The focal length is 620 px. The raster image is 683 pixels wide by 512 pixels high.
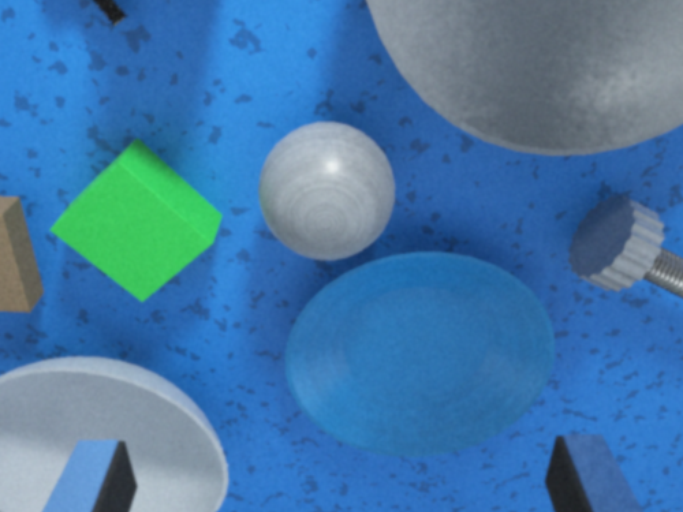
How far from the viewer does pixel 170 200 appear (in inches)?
12.46

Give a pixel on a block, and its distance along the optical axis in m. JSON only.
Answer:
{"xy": [138, 221], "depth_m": 0.317}

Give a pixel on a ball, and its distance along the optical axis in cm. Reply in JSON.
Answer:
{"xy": [327, 190], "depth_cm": 27.4}

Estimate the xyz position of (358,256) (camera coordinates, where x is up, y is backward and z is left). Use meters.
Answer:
(0.000, -0.366, -0.010)

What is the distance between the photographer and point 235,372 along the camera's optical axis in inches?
16.26

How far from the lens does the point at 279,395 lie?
16.69 inches

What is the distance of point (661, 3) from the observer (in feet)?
0.942

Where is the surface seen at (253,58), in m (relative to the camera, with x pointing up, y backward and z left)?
(0.096, -0.307, 0.043)

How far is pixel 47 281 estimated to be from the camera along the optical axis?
375 millimetres

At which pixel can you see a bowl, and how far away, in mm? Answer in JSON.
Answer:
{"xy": [588, 12], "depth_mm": 293}

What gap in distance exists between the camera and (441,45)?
0.285 m

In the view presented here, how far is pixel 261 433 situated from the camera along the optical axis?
1.455 ft

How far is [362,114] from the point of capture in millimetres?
322

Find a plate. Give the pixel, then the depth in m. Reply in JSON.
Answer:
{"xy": [420, 354], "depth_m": 0.400}
